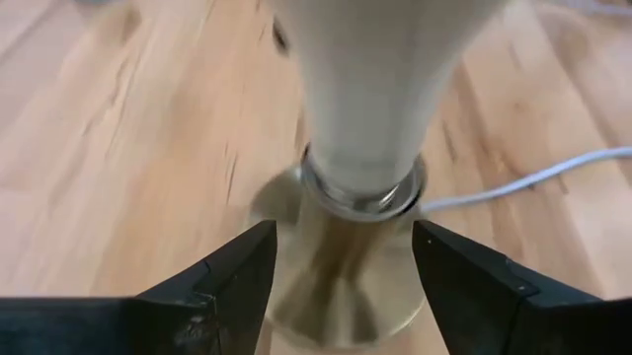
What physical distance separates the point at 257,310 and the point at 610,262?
8.00 inches

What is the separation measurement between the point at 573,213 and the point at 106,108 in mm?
308

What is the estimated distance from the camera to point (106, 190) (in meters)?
0.181

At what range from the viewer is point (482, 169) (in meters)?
0.209

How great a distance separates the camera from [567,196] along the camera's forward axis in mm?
202

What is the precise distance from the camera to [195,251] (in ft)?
0.541

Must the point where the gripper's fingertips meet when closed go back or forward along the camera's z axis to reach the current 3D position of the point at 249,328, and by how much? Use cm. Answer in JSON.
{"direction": "back", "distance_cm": 2.9}

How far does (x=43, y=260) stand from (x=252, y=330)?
0.460 ft

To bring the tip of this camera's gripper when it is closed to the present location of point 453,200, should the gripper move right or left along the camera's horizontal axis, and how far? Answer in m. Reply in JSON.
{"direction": "right", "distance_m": 0.072}

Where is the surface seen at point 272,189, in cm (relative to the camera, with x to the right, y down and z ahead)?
(-2.7, 0.5, 18.8)

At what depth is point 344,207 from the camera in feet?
0.326

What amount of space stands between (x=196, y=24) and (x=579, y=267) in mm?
324

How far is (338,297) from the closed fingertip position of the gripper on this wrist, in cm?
5.1

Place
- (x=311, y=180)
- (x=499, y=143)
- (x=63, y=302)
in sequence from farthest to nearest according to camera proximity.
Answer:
(x=499, y=143) → (x=311, y=180) → (x=63, y=302)

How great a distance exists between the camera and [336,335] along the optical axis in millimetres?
142

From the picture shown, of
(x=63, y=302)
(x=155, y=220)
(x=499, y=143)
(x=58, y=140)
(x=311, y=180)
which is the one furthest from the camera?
(x=499, y=143)

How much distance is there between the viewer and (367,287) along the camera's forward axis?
151mm

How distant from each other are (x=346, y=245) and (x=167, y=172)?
0.128m

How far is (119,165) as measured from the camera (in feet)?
0.624

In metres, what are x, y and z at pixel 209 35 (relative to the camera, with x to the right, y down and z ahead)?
(-0.091, -0.122, 0.265)

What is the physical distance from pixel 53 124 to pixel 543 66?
378mm

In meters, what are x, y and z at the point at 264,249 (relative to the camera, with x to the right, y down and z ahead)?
(-0.015, 0.020, 0.091)

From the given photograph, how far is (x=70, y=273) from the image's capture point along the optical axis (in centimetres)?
15.5

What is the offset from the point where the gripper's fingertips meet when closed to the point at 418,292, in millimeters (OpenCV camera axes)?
(39, 36, 47)

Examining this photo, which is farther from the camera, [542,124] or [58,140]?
[542,124]
